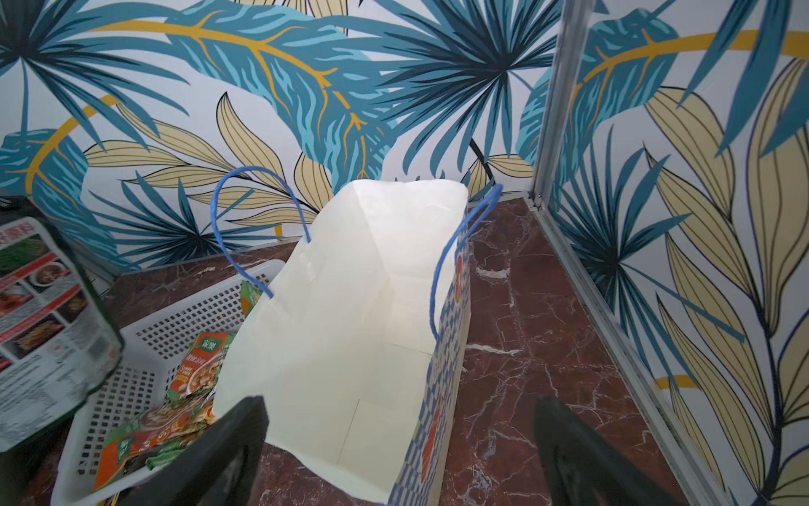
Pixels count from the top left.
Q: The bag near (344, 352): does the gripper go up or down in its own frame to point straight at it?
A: down
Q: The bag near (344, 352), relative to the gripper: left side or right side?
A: left
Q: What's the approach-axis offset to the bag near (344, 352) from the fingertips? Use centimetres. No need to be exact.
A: approximately 25 centimetres
